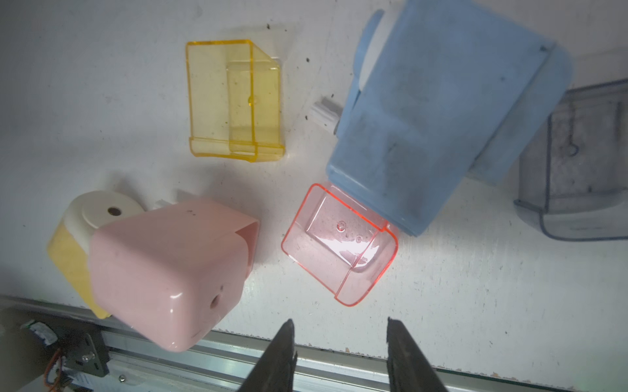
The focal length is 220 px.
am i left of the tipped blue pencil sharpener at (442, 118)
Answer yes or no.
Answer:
Yes
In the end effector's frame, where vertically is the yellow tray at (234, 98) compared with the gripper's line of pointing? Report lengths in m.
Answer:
Up 0.080 m
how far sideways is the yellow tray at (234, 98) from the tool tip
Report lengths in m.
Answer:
Left 0.069 m
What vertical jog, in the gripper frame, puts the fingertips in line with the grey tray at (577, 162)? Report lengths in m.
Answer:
Up 0.054 m
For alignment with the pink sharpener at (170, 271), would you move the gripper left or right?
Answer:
Left
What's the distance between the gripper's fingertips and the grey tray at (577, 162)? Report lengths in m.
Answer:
0.149 m
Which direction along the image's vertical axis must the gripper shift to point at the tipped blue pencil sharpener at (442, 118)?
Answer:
Up
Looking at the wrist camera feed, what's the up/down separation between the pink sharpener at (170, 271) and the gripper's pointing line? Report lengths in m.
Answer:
Up 0.007 m
